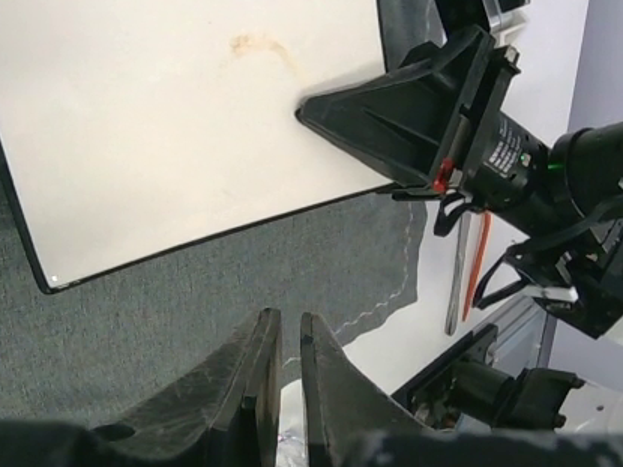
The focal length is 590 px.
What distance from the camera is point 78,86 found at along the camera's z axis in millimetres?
251

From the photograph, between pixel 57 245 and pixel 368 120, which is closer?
pixel 57 245

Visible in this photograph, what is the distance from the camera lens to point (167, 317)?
1.120 ft

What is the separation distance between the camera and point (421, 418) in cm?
62.4

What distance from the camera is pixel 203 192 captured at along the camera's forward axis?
305 mm

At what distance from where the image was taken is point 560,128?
0.742 metres

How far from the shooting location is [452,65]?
33.8 centimetres

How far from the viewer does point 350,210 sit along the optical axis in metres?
0.446

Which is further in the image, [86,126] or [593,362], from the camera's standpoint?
[593,362]

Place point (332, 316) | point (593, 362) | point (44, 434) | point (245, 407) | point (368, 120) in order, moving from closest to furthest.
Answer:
point (44, 434) → point (245, 407) → point (368, 120) → point (332, 316) → point (593, 362)

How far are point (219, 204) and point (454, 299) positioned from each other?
0.390 metres

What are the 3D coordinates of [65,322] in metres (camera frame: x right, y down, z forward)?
(-0.125, 0.045, 0.294)

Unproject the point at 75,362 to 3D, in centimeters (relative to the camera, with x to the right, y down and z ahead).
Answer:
(-12.4, 6.8, 30.4)

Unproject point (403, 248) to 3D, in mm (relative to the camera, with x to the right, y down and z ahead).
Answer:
(82, 14, 526)

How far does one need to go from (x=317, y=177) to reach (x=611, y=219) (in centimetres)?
17.5

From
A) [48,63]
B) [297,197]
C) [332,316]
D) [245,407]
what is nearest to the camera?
[245,407]

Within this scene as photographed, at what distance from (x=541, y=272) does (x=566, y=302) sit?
2.8 centimetres

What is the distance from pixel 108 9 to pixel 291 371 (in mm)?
288

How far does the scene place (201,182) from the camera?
0.992 ft

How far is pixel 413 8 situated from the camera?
1.469 feet

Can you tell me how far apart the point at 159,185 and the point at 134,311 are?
0.266 feet

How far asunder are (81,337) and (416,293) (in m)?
0.344

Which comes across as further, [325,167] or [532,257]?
[532,257]
